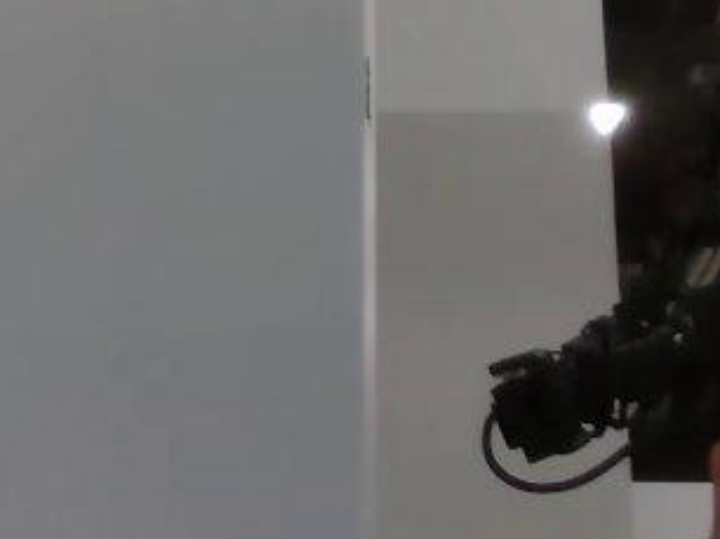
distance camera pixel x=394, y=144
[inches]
~85.8 inches
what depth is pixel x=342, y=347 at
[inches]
~33.5 inches
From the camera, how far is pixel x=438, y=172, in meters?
~2.161 meters
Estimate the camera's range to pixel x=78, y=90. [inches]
~36.6 inches
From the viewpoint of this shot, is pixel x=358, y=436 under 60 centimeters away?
no
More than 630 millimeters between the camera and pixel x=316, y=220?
yes
